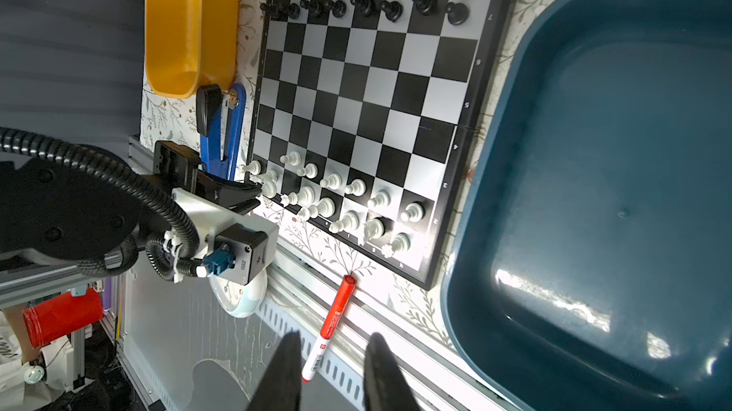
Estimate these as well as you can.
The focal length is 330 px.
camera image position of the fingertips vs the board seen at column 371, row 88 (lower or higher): lower
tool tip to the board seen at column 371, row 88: 25.9 cm
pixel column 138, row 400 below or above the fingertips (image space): below
